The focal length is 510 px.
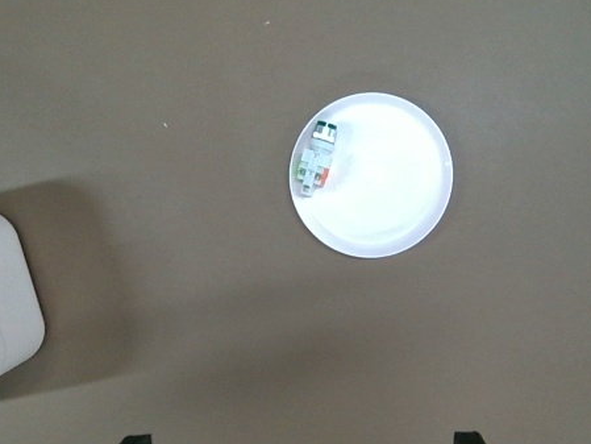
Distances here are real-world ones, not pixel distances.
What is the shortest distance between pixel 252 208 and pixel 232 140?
0.083 meters

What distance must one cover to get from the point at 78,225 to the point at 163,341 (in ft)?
0.585

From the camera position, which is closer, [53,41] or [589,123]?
[589,123]

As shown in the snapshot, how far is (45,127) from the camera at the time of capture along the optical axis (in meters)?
0.652

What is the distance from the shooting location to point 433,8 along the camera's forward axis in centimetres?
56.9

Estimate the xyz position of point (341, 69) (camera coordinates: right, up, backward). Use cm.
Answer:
(5.3, 17.3, -59.0)

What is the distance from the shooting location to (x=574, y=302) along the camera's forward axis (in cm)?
56.3

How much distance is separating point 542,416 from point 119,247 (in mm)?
559

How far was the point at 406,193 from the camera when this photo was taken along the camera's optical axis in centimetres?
58.6

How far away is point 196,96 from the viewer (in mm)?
619

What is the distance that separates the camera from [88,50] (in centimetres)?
63.7

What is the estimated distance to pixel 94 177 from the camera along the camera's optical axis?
2.122 ft

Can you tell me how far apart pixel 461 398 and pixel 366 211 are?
25.5 centimetres

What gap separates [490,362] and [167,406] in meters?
0.409

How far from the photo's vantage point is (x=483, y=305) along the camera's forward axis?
22.85 inches

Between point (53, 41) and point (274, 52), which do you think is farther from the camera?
point (53, 41)

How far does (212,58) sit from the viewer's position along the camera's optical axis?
613 mm

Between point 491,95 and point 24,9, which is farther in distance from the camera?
point 24,9

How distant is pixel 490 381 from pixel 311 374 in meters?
0.218

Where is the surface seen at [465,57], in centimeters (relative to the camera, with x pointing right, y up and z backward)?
(19.0, 18.4, -56.7)

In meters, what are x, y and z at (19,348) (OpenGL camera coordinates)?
(-0.316, -0.145, -0.598)
